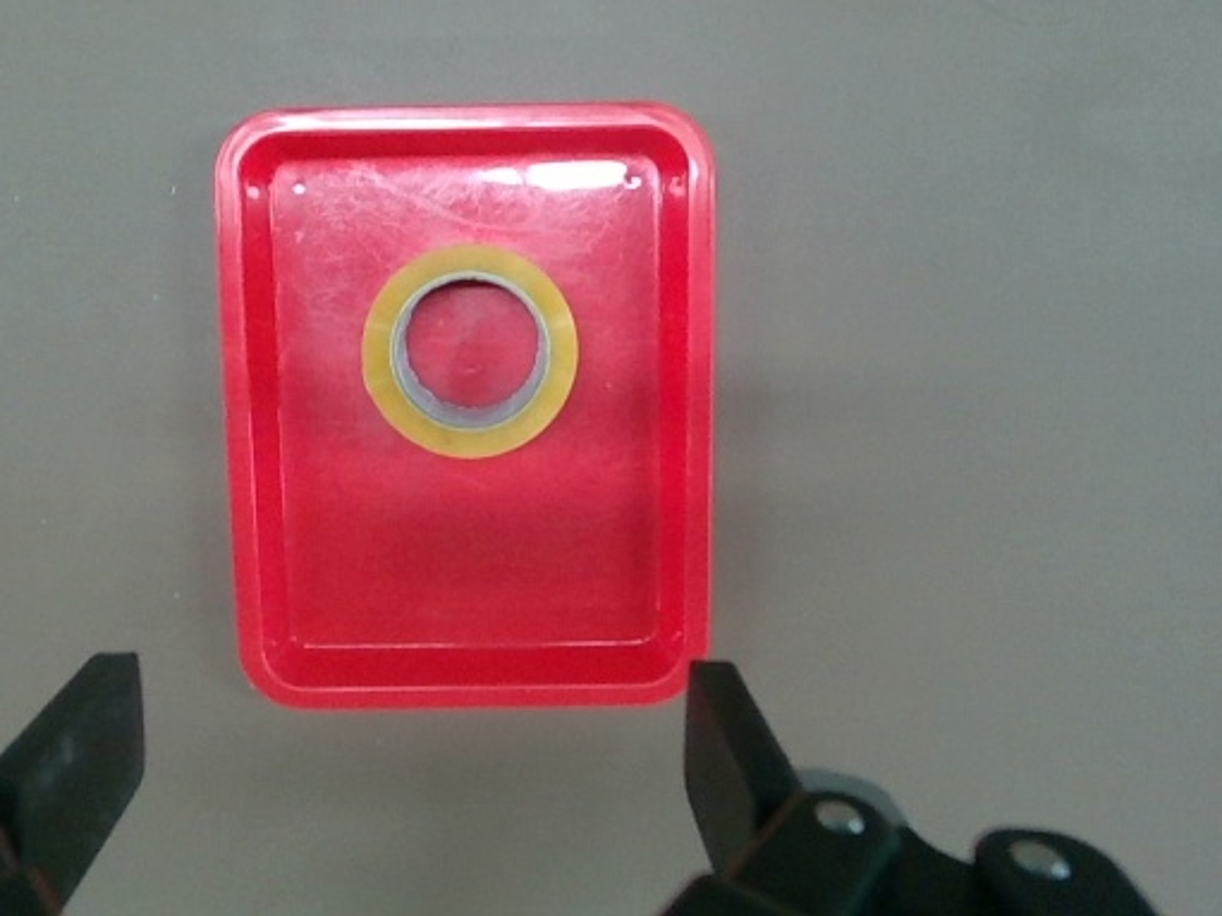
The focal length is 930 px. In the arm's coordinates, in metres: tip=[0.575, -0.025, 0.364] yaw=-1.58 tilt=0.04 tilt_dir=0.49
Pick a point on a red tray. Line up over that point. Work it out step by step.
Red tray: at (469, 288)
Spot straight below the gripper: (471, 397)
Gap right in the image ≈ 0.000 m
Gap up in the image ≈ 0.063 m
Image right, in the arm's axes = (cos(yaw), sin(yaw)) = (cos(-1.58), sin(-1.58)) = (-0.009, -1.000)
Image up, in the arm's axes = (-sin(yaw), cos(yaw)) = (1.000, -0.009)
Move = gap right × image right + gap up × image up = 0.000 × (-0.009, -1.000) + 0.063 × (1.000, -0.009) = (0.063, -0.001) m
New position = tip + move = (0.575, -0.025) + (0.063, -0.001) = (0.638, -0.026) m
Length of the move = √(0.063² + (-0.001)²) = 0.063 m
Lined up before moving (within 0.02 m)? 0.063 ≥ 0.02, so no
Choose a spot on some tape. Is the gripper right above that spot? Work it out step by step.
Tape: at (460, 431)
Spot straight below the gripper: (471, 397)
Gap right in the image ≈ -0.005 m
Gap up in the image ≈ -0.010 m
Image right, in the arm's axes = (cos(yaw), sin(yaw)) = (cos(-1.58), sin(-1.58)) = (-0.009, -1.000)
Image up, in the arm's axes = (-sin(yaw), cos(yaw)) = (1.000, -0.009)
Move = gap right × image right + gap up × image up = -0.005 × (-0.009, -1.000) + (-0.010) × (1.000, -0.009) = (-0.010, 0.005) m
New position = tip + move = (0.575, -0.025) + (-0.010, 0.005) = (0.565, -0.020) m
Length of the move = √((-0.010)² + 0.005²) = 0.011 m
Lined up (within 0.02 m)? 0.011 < 0.02, so yes
